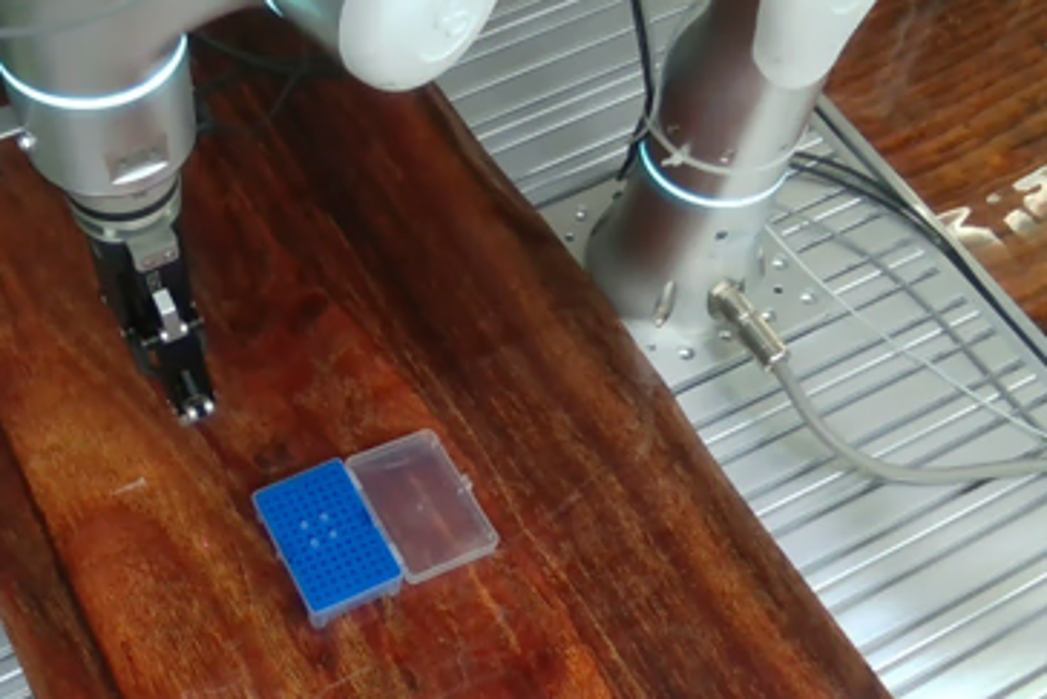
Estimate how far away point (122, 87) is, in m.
0.675
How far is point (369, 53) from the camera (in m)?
0.628
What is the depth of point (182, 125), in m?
0.735
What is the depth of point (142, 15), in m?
0.647
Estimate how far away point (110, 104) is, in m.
0.685
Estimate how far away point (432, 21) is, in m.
0.629
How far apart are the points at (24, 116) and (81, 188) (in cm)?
4.9
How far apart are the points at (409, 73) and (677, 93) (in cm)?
44.0
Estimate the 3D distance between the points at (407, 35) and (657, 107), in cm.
48.7
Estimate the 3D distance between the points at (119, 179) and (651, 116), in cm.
51.5
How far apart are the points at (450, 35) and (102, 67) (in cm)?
17.3
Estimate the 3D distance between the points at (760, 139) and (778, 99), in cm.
4.1
